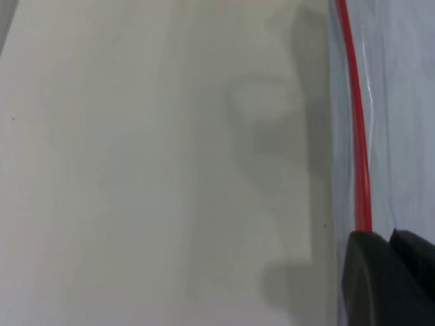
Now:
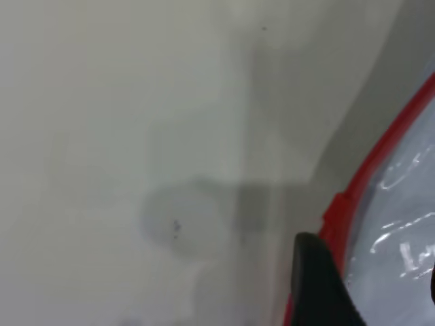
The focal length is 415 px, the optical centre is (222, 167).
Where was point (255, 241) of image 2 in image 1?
out of view
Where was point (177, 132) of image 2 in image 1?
[264, 295]
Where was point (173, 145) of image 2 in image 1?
[262, 304]
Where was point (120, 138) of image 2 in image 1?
[226, 297]
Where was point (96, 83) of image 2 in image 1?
[211, 258]
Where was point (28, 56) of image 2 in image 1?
[170, 238]
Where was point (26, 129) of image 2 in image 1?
[167, 288]
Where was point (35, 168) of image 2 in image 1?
[172, 316]
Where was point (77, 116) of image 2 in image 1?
[199, 280]
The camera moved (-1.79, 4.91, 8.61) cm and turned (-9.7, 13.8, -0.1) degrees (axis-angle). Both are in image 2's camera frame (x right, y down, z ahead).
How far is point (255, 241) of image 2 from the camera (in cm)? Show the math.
Same point in image 1: out of view, so can't triangulate
Depth by eye ≈ 17.3 cm
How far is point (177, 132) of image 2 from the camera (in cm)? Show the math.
Same point in image 1: (264, 295)
Lens distortion: small
Corrected for the turn = (264, 295) rotated by (9.7, -13.8, 0.1) degrees = (163, 221)
Shift in y = 221 - 132 = 89 px
Pixels from centre = 221 - 167 = 54 px
Depth = (focal length × move down - pixels from centre × move ahead) / shift = (415 × 4.91 - 54 × 8.61) / 89 = (2037.65 - 464.94) / 89 = 1572.71 / 89 = 17.7 cm
